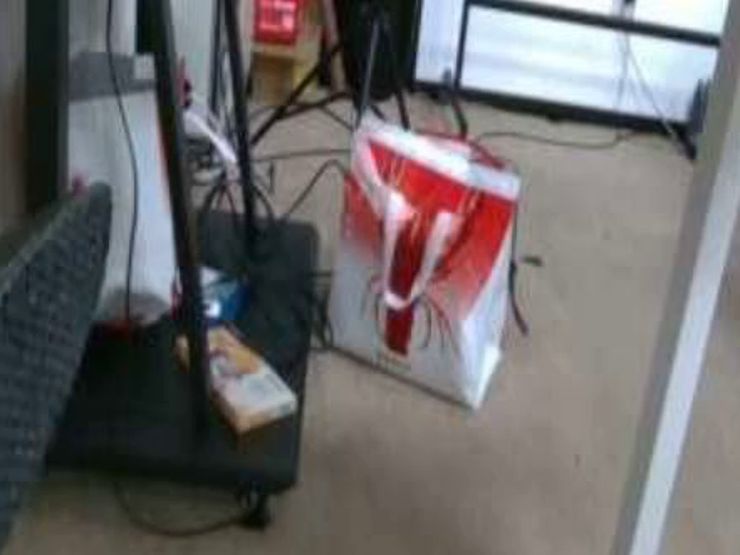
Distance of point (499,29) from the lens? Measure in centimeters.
around 291 cm
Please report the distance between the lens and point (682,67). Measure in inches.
around 116 in
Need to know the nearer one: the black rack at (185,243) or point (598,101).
the black rack at (185,243)
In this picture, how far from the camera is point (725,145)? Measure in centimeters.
around 76 cm
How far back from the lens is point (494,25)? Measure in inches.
around 114 in
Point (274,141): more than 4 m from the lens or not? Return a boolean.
false
